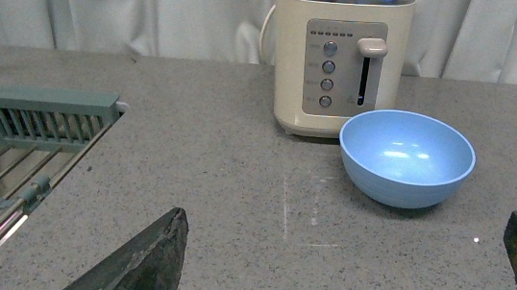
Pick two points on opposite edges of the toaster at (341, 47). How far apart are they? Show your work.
Actual size ≈ 14.4 cm
Opposite edges: (276, 45), (405, 50)
Apparent size = √((405 - 276)² + (50 - 45)²) = 129 px
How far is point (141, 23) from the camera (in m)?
0.69
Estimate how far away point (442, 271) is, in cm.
32.9
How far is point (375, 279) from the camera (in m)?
0.32
